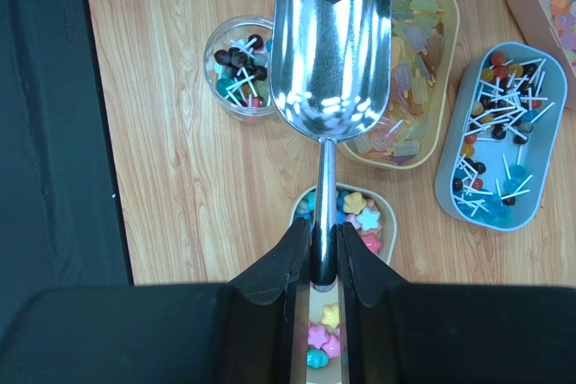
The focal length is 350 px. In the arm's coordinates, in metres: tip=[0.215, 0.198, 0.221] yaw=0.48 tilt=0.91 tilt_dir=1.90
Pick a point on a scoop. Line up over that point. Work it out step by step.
Scoop: pixel (332, 64)
Going straight down, the gripper lands at: (324, 230)
Gap right in the picture ≈ 0.003 m
Gap up in the picture ≈ 0.073 m
Picture right, in the arm's axes = (cos(yaw), sin(yaw)) = (cos(0.48), sin(0.48)) = (0.887, 0.462)
Picture up, in the arm's axes = (-sin(yaw), cos(yaw)) = (-0.462, 0.887)
Move = gap right × picture right + gap up × picture up = 0.003 × (0.887, 0.462) + 0.073 × (-0.462, 0.887) = (-0.031, 0.066) m
Target = tip + move = (0.215, 0.198) + (-0.031, 0.066) = (0.184, 0.264) m
Length of the move = √((-0.031)² + 0.066²) = 0.073 m
Lined up before the move (within 0.02 m)? 0.073 ≥ 0.02, so no
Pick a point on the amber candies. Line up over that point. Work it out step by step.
Amber candies: pixel (414, 96)
Going straight down, the gripper lands at: (324, 230)
Gap right in the picture ≈ 0.127 m
Gap up in the picture ≈ 0.119 m
Picture right, in the arm's axes = (cos(yaw), sin(yaw)) = (cos(0.48), sin(0.48)) = (0.887, 0.462)
Picture up, in the arm's axes = (-sin(yaw), cos(yaw)) = (-0.462, 0.887)
Move = gap right × picture right + gap up × picture up = 0.127 × (0.887, 0.462) + 0.119 × (-0.462, 0.887) = (0.058, 0.164) m
Target = tip + move = (0.215, 0.198) + (0.058, 0.164) = (0.273, 0.362) m
Length of the move = √(0.058² + 0.164²) = 0.174 m
Lined up before the move (within 0.02 m)? 0.174 ≥ 0.02, so no
